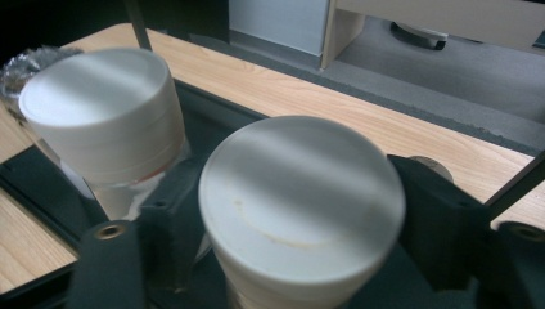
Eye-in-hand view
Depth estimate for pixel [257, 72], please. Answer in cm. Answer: 45.8 cm
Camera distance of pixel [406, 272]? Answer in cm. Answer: 23.0 cm
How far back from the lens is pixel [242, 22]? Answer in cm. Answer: 181.3 cm
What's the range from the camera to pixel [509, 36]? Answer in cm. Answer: 114.8 cm
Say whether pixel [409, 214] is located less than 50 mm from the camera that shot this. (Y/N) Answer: N
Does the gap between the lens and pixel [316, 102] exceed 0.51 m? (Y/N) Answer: N
